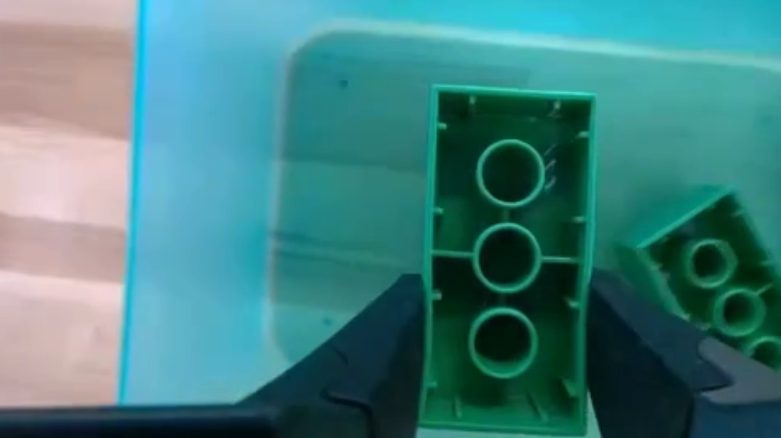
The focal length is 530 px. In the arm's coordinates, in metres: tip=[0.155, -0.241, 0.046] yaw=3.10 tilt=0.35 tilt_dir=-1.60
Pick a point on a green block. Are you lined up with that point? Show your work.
Green block: at (509, 241)
Spot straight below the gripper: (501, 293)
Error right in the picture ≈ 0.001 m
Error up in the picture ≈ 0.011 m
Picture right, in the arm's axes = (cos(yaw), sin(yaw)) = (cos(3.10), sin(3.10)) = (-0.999, 0.042)
Picture up, in the arm's axes = (-sin(yaw), cos(yaw)) = (-0.042, -0.999)
Move = error right × picture right + error up × picture up = 0.001 × (-0.999, 0.042) + 0.011 × (-0.042, -0.999) = (-0.001, -0.011) m
New position = tip + move = (0.155, -0.241) + (-0.001, -0.011) = (0.154, -0.252) m
Distance to move = √((-0.001)² + (-0.011)²) = 0.011 m
Lined up (within 0.02 m)? 0.011 < 0.02, so yes
